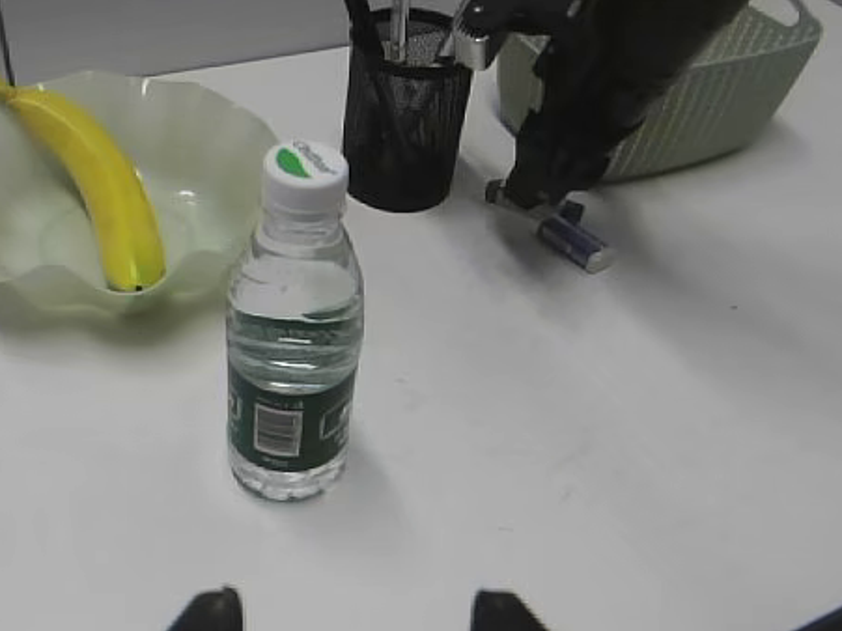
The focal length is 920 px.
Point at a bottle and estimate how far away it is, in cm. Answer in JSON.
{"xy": [292, 333], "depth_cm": 35.8}
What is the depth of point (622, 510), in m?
0.447
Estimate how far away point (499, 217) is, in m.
0.611
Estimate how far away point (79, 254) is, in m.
0.549
